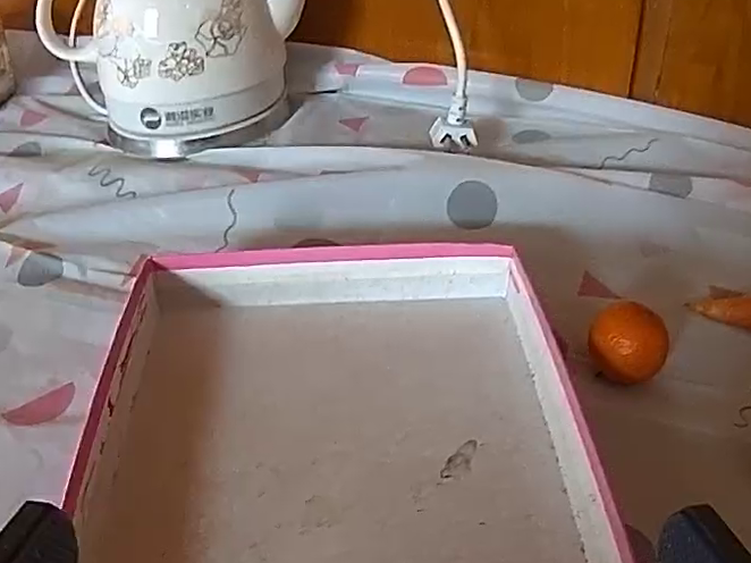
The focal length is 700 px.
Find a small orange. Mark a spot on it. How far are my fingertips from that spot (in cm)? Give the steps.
Where the fingertips would meet: pixel (364, 484), depth: about 13.1 cm
Small orange: pixel (626, 343), depth: about 29.5 cm
Ahead = object depth - fingertip depth = 29.5 - 13.1 = 16.4 cm
Right of the fingertips: about 11.6 cm
Down from the fingertips: about -1.6 cm
Straight-line distance = sqrt(ahead^2 + right^2 + down^2) = sqrt(16.4^2 + 11.6^2 + (-1.6)^2) = 20.2 cm
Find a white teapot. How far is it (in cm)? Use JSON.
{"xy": [191, 20], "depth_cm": 44.1}
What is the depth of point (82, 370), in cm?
31.6
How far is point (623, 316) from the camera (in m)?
0.302
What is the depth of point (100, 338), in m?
0.334
